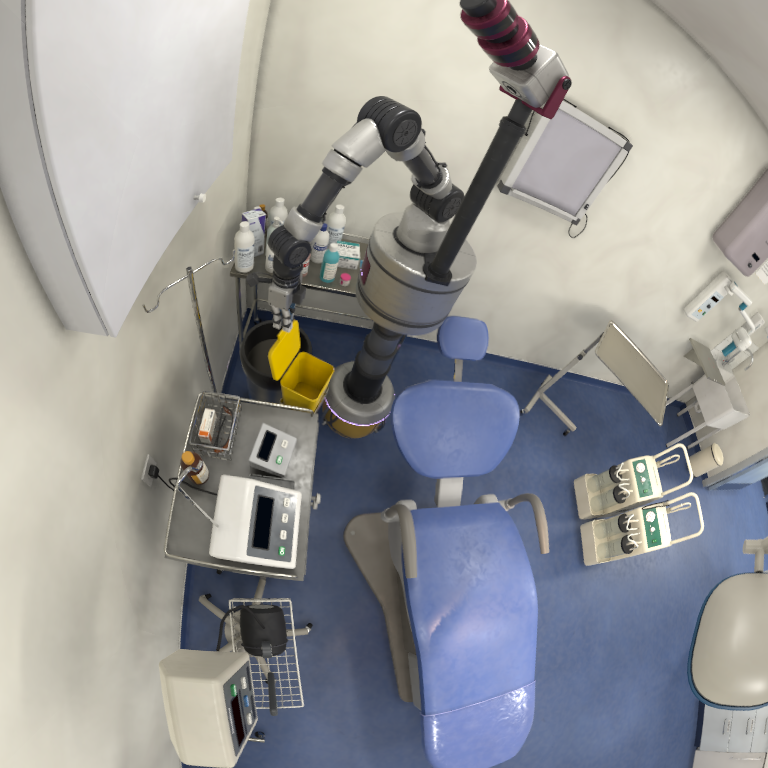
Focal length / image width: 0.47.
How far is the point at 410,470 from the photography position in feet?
6.734

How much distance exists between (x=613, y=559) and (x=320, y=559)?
1861 mm

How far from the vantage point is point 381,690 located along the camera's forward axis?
136.2cm

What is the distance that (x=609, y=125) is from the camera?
1.105 meters

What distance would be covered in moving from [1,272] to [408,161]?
2.574 ft

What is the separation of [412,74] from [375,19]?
0.913 ft

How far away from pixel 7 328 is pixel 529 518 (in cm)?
248.5

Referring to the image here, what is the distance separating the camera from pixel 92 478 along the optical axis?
60.5cm

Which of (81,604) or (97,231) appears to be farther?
(81,604)

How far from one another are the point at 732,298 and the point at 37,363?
3625 mm

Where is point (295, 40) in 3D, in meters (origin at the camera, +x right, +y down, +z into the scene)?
(-0.336, -1.304, 0.908)

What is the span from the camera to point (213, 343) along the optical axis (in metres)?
1.573

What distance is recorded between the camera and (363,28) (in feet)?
2.891

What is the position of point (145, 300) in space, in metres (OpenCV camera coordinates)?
(-0.619, -0.217, 0.785)

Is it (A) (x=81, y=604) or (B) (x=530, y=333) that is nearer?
(A) (x=81, y=604)

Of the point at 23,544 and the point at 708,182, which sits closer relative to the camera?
the point at 23,544

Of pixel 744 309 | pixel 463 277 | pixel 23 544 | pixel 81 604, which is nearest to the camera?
pixel 23 544

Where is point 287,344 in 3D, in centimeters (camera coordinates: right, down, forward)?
(-28.5, -11.7, 104.3)

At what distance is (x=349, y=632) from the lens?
58.98 inches

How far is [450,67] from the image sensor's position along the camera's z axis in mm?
1013

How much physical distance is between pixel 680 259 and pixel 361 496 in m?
2.450

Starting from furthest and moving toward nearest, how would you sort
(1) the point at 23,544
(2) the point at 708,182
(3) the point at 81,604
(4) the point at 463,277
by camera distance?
(2) the point at 708,182 > (4) the point at 463,277 > (3) the point at 81,604 > (1) the point at 23,544

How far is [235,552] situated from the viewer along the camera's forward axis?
29.15 inches
